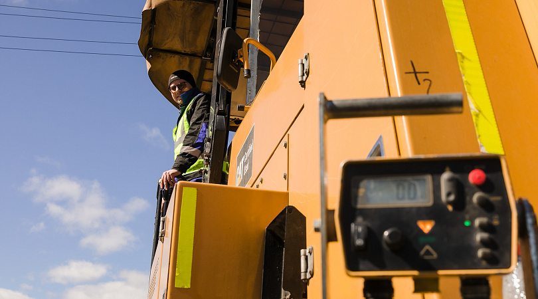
Can the hand, opened 0.5 feet, get around the yellow-green reflective tape @ (186, 238)?
Yes.
